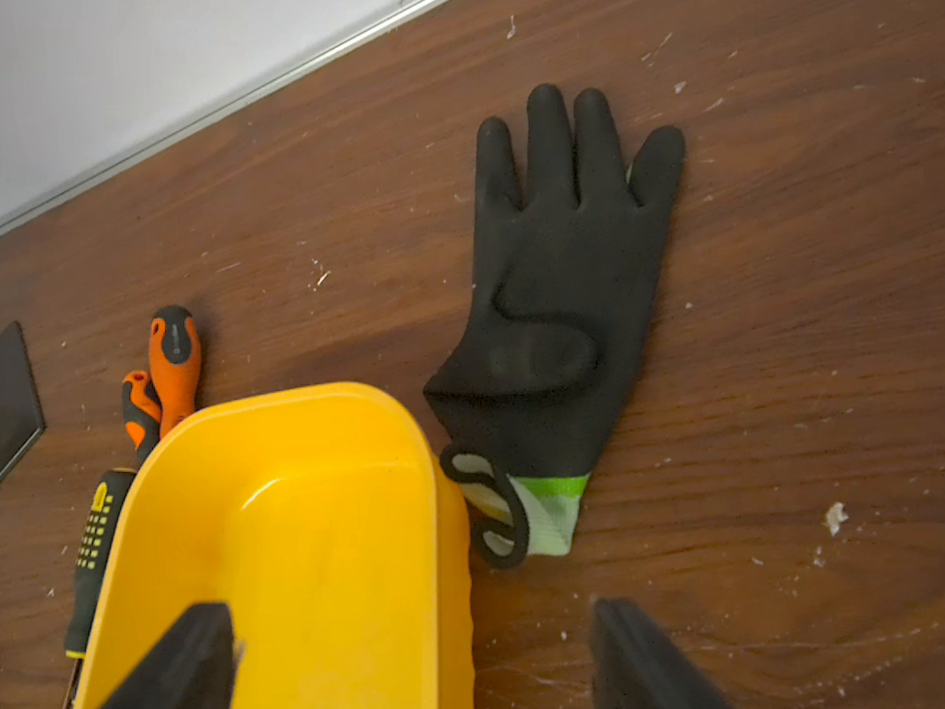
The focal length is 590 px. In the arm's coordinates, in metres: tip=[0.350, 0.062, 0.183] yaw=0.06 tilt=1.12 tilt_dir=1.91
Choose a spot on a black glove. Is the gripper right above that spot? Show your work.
Black glove: pixel (526, 393)
Going straight down, the gripper lands at: (627, 689)
Offset right in the picture ≈ -0.017 m
Offset up in the picture ≈ 0.103 m
Picture right, in the arm's axes = (cos(yaw), sin(yaw)) = (cos(0.06), sin(0.06)) = (0.998, 0.060)
Picture up, in the arm's axes = (-sin(yaw), cos(yaw)) = (-0.060, 0.998)
Move = offset right × picture right + offset up × picture up = -0.017 × (0.998, 0.060) + 0.103 × (-0.060, 0.998) = (-0.023, 0.102) m
New position = tip + move = (0.350, 0.062) + (-0.023, 0.102) = (0.327, 0.164) m
Distance to move = √((-0.023)² + 0.102²) = 0.105 m
Lined up (within 0.02 m)? 0.105 ≥ 0.02, so no
